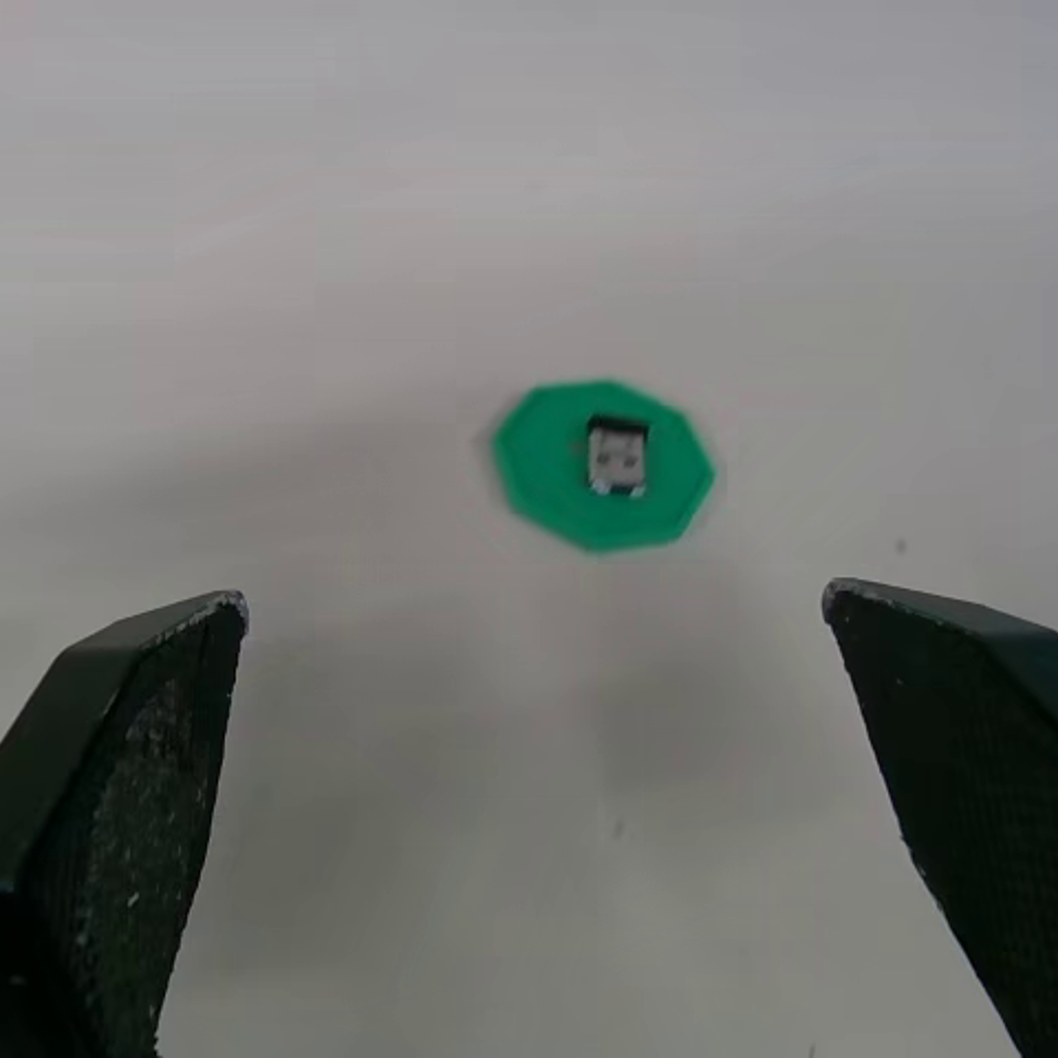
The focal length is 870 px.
Query: Looking at the green disc located at x=545, y=468, how wide is it?
Result: Roughly 49 mm
Query: Need depth of the green disc located at x=545, y=468 from the camera.
Result: Roughly 197 mm
